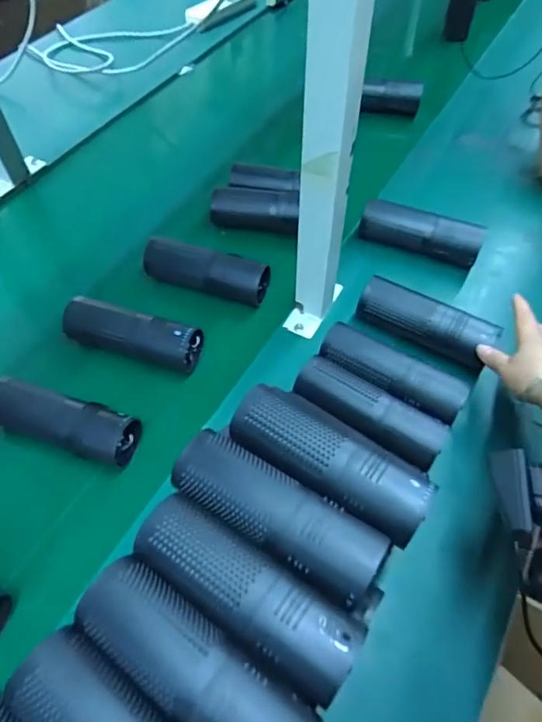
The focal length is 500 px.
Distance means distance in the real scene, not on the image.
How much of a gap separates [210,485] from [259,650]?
0.111 meters

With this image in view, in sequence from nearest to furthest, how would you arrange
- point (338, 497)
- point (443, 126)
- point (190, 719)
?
point (190, 719) < point (338, 497) < point (443, 126)

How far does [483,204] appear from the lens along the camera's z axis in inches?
32.23

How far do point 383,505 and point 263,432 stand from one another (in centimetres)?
10.5

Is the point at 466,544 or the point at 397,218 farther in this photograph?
the point at 397,218

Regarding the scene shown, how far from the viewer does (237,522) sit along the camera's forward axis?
357 mm

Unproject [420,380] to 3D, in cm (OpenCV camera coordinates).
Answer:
(15.6, 2.1, 52.5)

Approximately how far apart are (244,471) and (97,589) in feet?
0.405

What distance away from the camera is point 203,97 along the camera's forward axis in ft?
3.397

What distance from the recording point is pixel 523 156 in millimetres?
861

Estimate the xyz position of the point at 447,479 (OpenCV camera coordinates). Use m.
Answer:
(0.182, 0.122, 0.518)

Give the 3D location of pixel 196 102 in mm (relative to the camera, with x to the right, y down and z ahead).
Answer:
(-152, -531, 1032)

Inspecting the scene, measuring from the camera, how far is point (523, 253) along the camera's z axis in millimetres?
749

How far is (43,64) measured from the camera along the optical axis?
998mm

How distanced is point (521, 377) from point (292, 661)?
0.309 metres

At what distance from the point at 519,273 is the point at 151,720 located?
69.9cm

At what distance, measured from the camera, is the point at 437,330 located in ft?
1.868

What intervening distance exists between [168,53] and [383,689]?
44.90 inches

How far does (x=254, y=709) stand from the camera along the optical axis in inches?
11.47

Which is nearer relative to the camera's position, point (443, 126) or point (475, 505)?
point (475, 505)

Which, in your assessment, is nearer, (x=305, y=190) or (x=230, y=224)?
(x=305, y=190)

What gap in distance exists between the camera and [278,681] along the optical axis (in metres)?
0.301

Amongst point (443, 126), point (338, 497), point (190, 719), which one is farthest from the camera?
point (443, 126)
